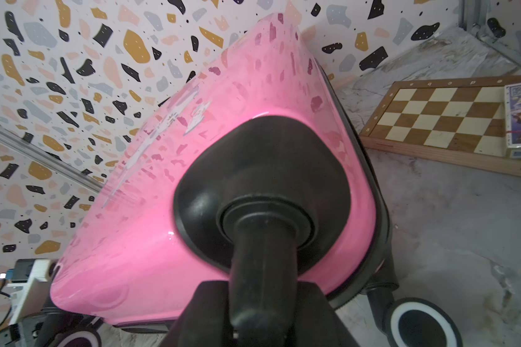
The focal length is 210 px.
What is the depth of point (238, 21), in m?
0.439
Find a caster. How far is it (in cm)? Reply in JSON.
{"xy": [421, 331], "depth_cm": 18.2}
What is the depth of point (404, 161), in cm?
31.8
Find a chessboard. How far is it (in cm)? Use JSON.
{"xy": [440, 119], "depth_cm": 28.6}
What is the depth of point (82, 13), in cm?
44.7
